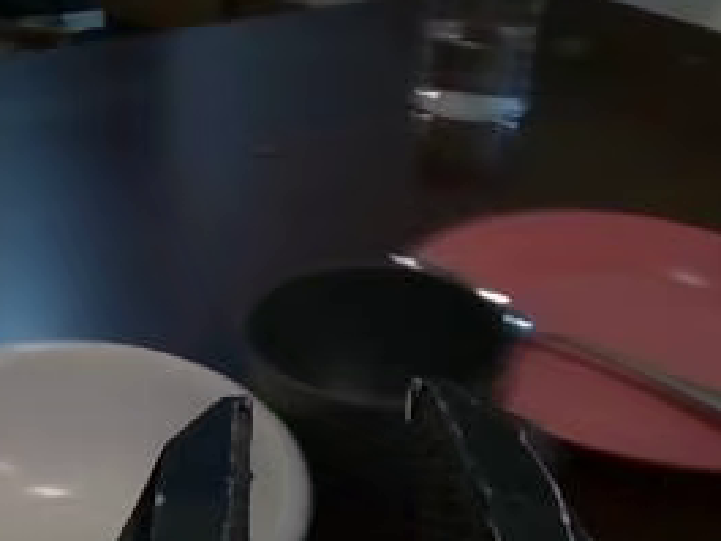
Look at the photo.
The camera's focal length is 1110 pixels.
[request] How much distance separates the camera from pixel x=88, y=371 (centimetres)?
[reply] 37.6 centimetres
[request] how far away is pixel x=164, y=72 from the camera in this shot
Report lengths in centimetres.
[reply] 82.0 centimetres
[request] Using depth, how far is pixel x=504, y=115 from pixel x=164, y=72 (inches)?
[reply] 10.0 inches
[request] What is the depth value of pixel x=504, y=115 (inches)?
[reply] 29.3 inches
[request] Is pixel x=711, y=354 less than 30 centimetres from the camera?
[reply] No
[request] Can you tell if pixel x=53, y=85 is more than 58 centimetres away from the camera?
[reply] Yes
